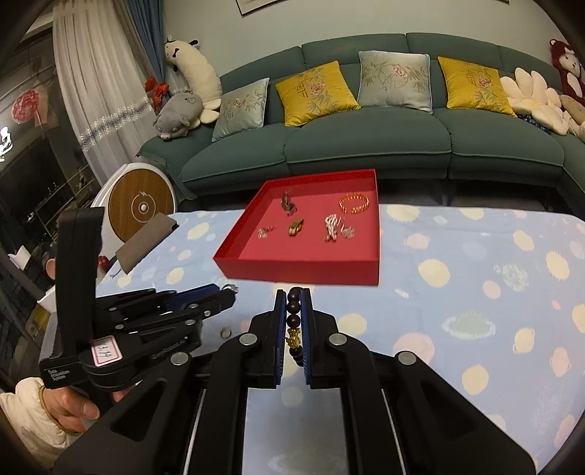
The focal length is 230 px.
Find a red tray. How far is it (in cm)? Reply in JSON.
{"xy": [333, 268], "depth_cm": 26.3}
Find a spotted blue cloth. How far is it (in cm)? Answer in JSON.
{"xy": [478, 291], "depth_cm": 20.7}
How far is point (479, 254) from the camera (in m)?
0.242
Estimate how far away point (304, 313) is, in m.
0.095
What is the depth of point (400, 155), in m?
0.739
